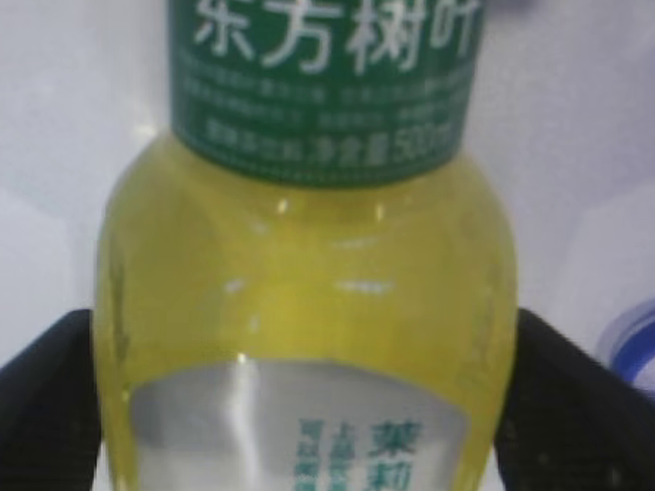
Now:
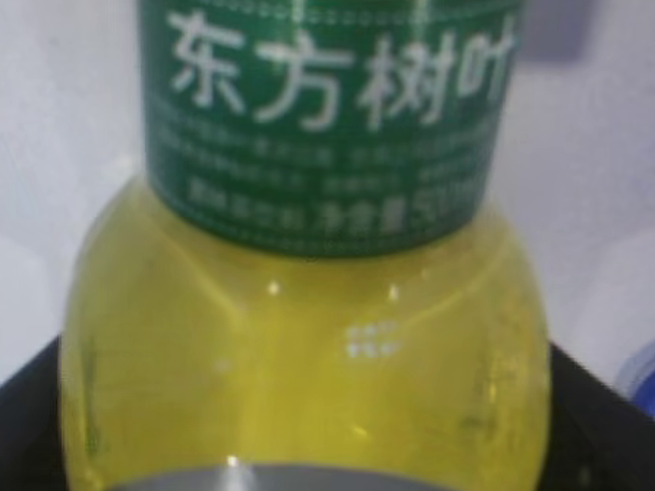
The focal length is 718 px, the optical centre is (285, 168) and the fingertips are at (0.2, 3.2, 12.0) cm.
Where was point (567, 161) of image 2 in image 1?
[541, 131]
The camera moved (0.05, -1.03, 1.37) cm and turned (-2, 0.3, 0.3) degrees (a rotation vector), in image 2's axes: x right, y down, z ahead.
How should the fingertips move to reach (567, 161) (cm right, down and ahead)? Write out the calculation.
In image 1: (541, 131)
Lens distortion: small
With the camera's turn undone = (541, 131) rotated by (2, -0.3, -0.3) degrees = (537, 105)
Shift in y = 105 − 161 = -56 px
Pixels from centre = 105 − 168 = -63 px
Depth = (focal length × move down − pixels from centre × move ahead) ÷ shift = (718 × (-1.03) − (-63) × 1.37) ÷ (-56) = (-739.54 − (-86.31)) ÷ (-56) = -653.23 ÷ (-56) = 11.7 cm
Right of the camera = (x − centre x) × depth ÷ focal length = (567 − 285) × 11.7 ÷ 718 = 4.6 cm
Down from the camera = (y − centre y) × depth ÷ focal length = (161 − 168) × 11.7 ÷ 718 = -0.1 cm
From the fingertips = (right, down, depth) − fingertips = (4.6, -0.1, 11.7) − (0.2, 3.2, 12.0) = (4.4, -3.3, -0.3) cm
Would the fingertips close on that exact spot? no
